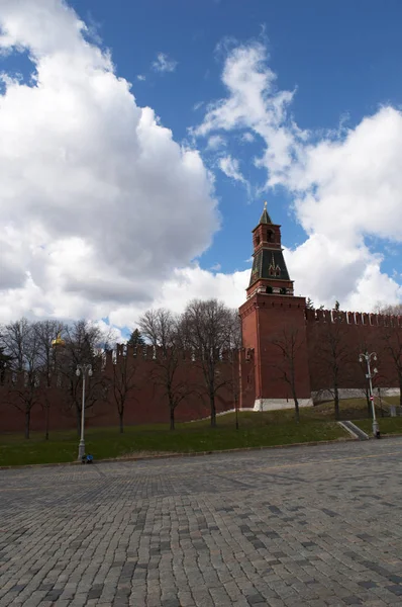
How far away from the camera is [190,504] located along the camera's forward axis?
8109 millimetres

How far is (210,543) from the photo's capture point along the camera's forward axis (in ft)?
17.8

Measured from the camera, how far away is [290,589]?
155 inches

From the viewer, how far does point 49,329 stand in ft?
162

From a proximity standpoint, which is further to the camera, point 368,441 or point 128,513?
point 368,441

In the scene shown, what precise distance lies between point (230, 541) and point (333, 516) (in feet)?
6.16

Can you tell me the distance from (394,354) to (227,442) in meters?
28.6

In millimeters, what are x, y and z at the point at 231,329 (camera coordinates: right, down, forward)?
(3847, 3216, 53938)

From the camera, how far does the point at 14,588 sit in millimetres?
4328

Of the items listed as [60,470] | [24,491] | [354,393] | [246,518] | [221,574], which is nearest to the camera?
[221,574]

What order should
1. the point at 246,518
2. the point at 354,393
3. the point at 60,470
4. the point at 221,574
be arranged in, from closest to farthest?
the point at 221,574 → the point at 246,518 → the point at 60,470 → the point at 354,393

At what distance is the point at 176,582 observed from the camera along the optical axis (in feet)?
13.9

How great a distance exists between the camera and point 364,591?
3818 mm

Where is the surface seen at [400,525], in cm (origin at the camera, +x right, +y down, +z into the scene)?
(268, 298, 580)

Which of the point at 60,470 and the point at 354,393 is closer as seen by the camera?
the point at 60,470

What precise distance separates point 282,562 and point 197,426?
3436 centimetres

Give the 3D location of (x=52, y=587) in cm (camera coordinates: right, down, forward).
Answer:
(-149, 283, 432)

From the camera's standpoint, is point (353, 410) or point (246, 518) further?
point (353, 410)

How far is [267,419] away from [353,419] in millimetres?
7315

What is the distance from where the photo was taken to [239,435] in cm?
2883

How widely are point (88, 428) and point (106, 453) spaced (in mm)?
16139

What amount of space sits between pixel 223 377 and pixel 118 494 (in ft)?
119

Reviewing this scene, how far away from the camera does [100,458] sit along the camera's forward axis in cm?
2284
